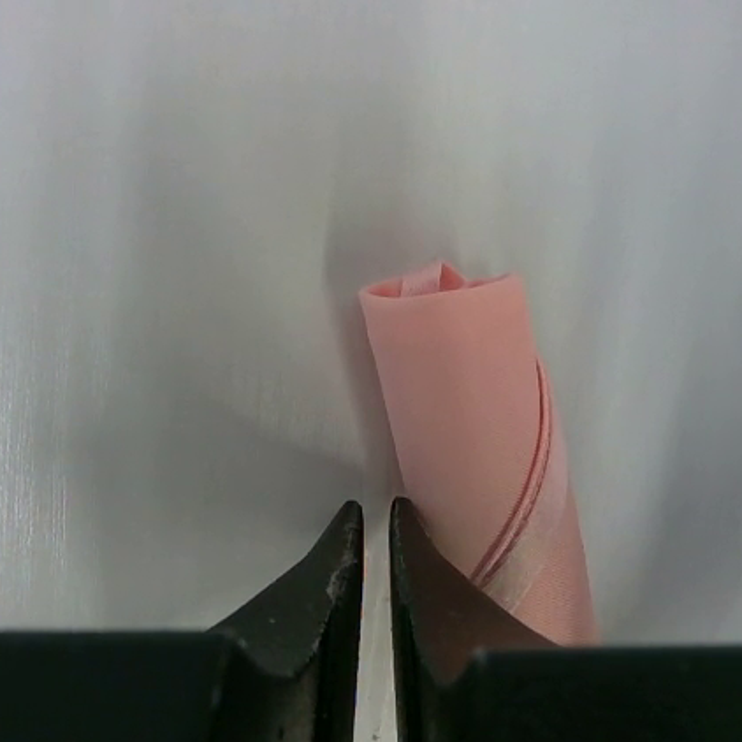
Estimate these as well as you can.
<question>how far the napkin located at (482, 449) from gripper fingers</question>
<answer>2.8 centimetres</answer>
